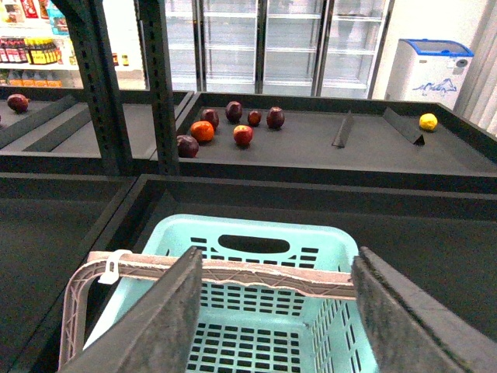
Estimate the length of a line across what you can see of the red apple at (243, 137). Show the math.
Actual size ≈ 7.8 cm
Edges: (243, 125), (243, 145)
Apparent size = 145 - 125 = 20 px
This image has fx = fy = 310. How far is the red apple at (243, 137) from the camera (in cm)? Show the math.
Distance from the camera = focal length * actual size / apparent size = 310 * 7.8 / 20 = 120.9 cm
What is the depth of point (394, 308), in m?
0.075
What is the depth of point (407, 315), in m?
0.070
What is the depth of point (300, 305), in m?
0.515
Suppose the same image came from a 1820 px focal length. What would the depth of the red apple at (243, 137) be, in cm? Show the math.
Distance from the camera = focal length * actual size / apparent size = 1820 * 7.8 / 20 = 709.8 cm
